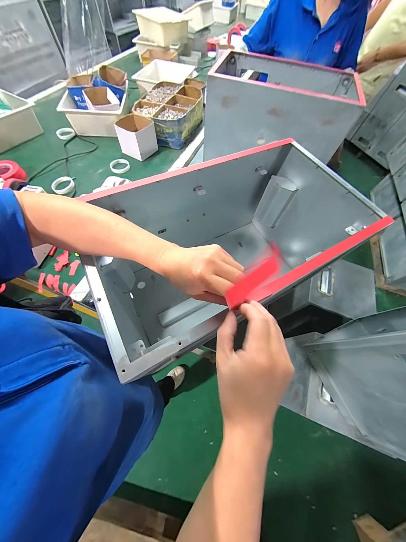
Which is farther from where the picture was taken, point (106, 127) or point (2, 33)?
point (2, 33)

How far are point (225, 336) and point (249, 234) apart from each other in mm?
610

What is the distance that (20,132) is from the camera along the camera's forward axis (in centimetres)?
82.4

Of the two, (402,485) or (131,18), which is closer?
(402,485)

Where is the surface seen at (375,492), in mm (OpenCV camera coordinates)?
(899, 1154, 932)

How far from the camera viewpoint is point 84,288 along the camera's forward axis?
0.543 meters

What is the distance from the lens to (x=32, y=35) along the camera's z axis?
110.2 centimetres

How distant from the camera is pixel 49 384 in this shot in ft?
0.580

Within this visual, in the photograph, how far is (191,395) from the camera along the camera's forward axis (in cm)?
106.1

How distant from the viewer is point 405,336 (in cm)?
37.8

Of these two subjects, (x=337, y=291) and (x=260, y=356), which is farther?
(x=337, y=291)

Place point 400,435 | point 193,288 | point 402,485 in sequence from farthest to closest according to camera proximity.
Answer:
point 402,485, point 400,435, point 193,288

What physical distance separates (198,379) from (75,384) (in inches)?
42.48

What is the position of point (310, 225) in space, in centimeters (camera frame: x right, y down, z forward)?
(31.9, -13.6, 53.0)

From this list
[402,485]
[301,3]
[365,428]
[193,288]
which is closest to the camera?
[193,288]

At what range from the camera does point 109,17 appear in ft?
5.239

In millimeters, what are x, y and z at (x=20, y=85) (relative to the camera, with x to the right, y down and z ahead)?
(-1132, -1154, 1109)

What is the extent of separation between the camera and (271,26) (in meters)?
0.771

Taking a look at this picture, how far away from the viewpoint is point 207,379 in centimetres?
109.7

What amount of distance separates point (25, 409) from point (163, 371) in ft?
3.428

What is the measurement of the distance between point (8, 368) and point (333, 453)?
151.6 centimetres

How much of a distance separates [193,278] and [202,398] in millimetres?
1146

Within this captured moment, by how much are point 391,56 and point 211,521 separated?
2.306 meters
